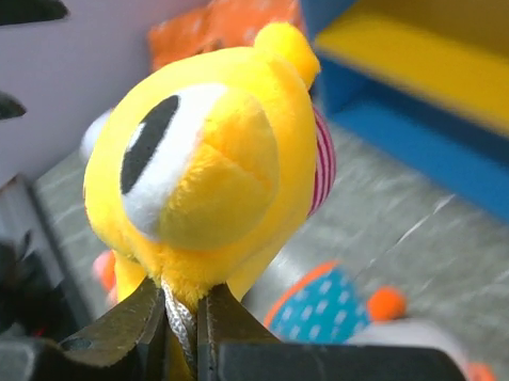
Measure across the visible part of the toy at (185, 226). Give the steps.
Real size ≈ 6.3 cm
Endpoints: (85, 178), (266, 265)
Apparent size = √((266 - 85)² + (265 - 178)²) = 201 px
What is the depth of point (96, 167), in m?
0.131
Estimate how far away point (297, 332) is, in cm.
38.6
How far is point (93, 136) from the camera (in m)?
0.647
